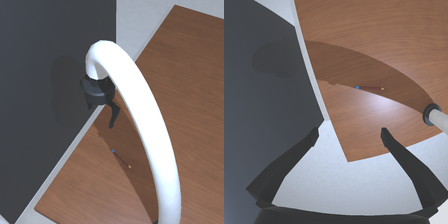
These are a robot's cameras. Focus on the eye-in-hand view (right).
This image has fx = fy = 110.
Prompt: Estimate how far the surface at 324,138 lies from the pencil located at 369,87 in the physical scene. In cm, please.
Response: Approx. 112 cm

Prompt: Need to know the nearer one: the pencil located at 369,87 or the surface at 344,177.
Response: The pencil located at 369,87

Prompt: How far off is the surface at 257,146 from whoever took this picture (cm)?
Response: Approx. 39 cm

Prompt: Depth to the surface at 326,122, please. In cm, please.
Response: Approx. 127 cm

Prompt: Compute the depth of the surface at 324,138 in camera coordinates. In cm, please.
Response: Approx. 134 cm

